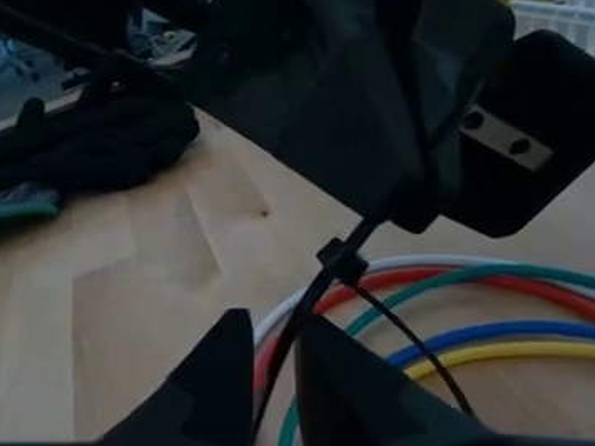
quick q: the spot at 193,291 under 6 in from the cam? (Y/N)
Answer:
N
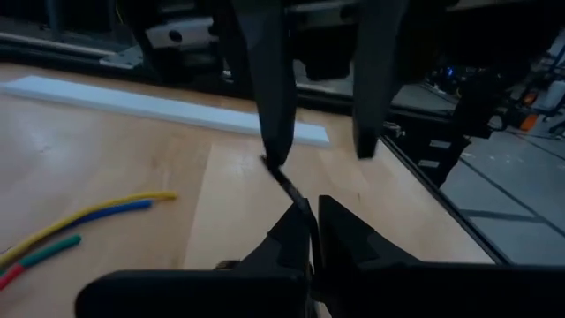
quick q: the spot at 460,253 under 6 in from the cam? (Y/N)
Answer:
N
